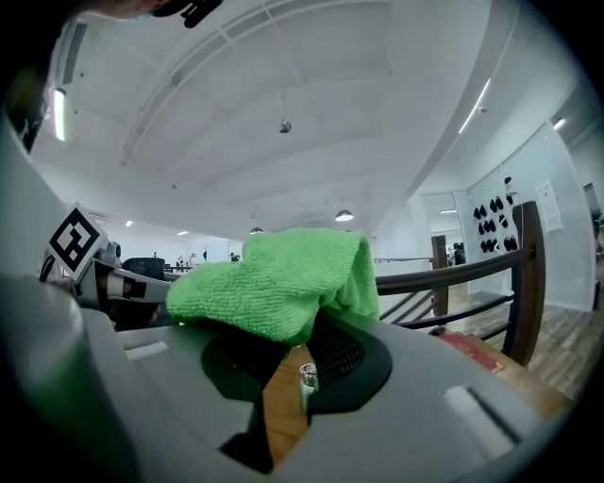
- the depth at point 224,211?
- Approx. 4706 mm.
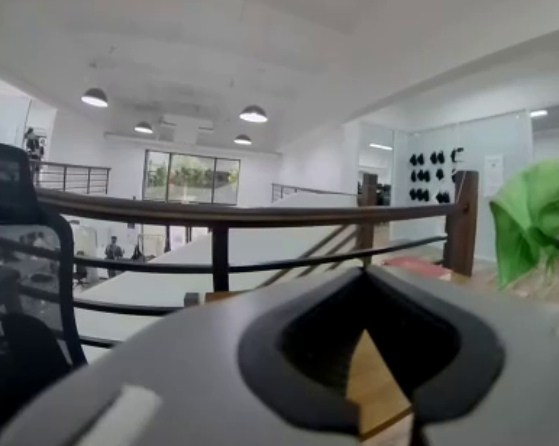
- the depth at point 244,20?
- Approx. 2483 mm.
